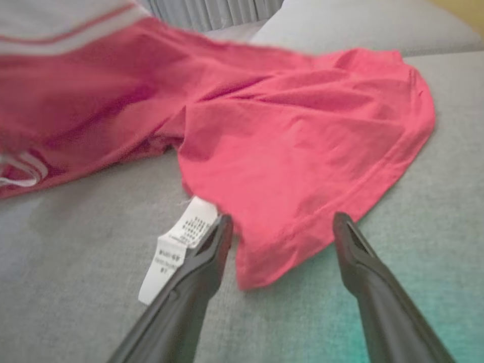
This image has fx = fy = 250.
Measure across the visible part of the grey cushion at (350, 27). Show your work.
Actual span ≈ 53.0 cm
Edge pixels: (261, 27), (469, 27)
Apparent span = 469 − 261 = 208 px
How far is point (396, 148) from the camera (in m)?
0.154
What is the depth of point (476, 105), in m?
0.187
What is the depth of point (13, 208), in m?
0.208
